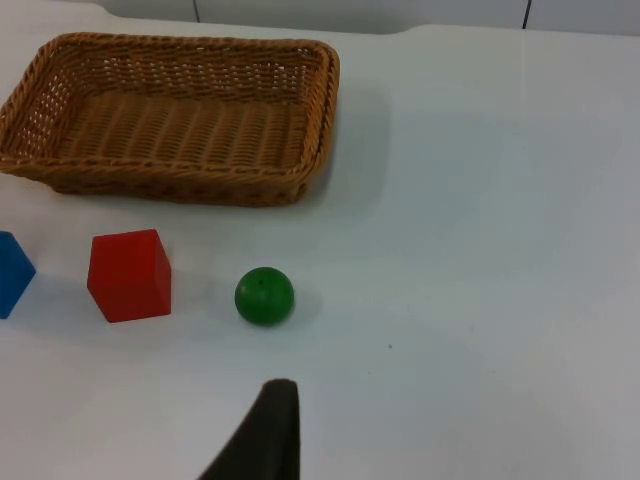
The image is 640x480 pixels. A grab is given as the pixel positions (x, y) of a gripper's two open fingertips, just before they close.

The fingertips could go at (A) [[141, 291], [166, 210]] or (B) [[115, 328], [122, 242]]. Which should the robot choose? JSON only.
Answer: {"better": "B", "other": "finger_hits_object"}

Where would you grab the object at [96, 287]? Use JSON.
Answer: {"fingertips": [[106, 324], [172, 242]]}

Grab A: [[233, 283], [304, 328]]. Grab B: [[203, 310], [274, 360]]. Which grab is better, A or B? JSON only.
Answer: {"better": "A", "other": "misses"}

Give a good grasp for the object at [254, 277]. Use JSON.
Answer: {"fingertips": [[223, 314], [308, 295]]}

